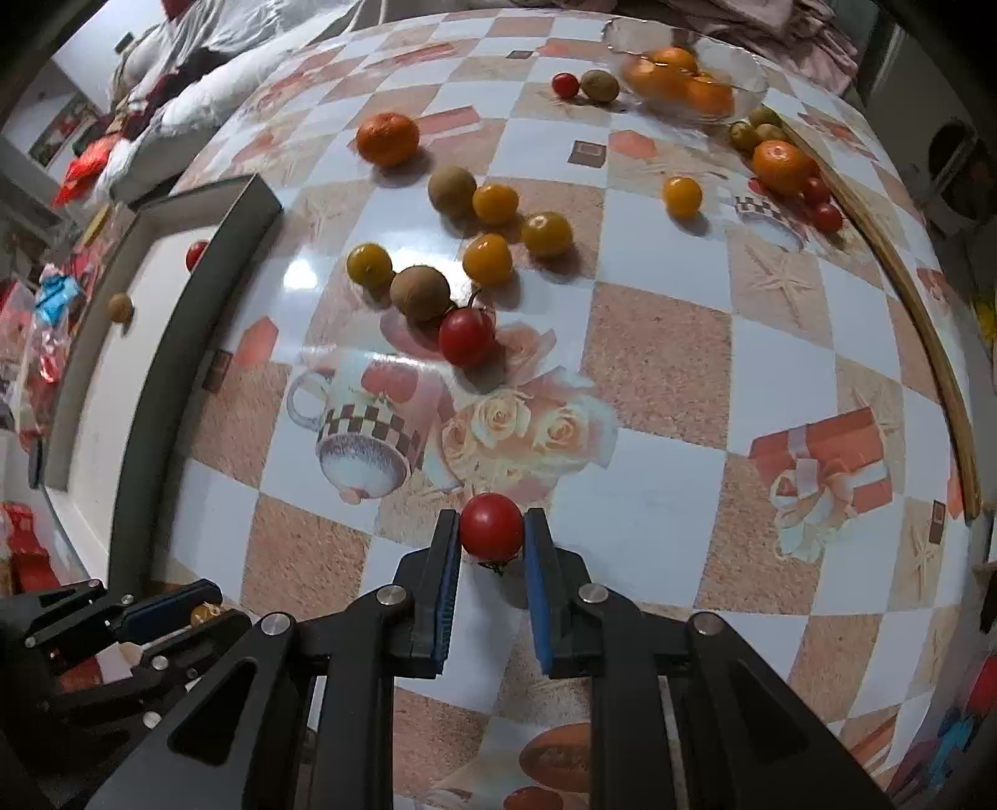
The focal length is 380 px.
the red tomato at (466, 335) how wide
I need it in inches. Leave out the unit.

0.9

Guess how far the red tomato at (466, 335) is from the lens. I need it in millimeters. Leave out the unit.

138

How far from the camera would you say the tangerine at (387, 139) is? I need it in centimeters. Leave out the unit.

16.7

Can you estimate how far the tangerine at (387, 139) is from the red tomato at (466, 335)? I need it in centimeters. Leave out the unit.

14.1

